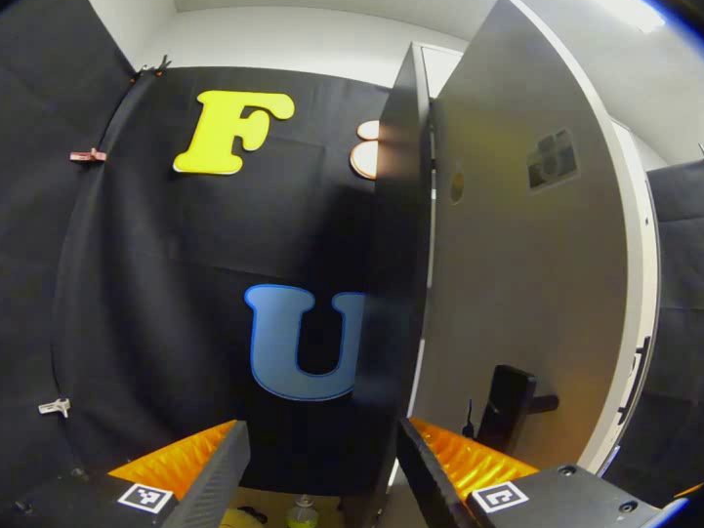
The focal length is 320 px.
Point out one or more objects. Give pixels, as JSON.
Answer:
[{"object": "open door", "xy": [529, 245]}, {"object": "small bottle", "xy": [300, 521]}]

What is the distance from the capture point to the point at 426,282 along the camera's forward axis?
0.340 metres

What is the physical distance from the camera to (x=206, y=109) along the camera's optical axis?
0.679 metres

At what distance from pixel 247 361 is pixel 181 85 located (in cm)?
89.0

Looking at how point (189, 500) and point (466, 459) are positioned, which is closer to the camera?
point (189, 500)

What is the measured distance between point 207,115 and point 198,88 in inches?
5.46

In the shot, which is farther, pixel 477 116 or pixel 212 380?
pixel 212 380

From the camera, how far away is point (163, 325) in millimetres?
597

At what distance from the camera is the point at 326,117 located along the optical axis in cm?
76.1

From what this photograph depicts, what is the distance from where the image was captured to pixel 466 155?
291 mm

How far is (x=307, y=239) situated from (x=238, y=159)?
0.286 meters

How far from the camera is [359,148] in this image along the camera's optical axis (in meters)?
0.749

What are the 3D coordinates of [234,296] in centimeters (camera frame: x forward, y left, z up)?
(64.8, 25.7, -8.0)

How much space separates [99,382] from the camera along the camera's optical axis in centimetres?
51.7

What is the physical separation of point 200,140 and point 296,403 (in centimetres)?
77.2

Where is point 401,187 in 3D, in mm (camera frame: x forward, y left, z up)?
(428, -72, 123)

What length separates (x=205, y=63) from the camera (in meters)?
0.727

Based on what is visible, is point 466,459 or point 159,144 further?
point 159,144
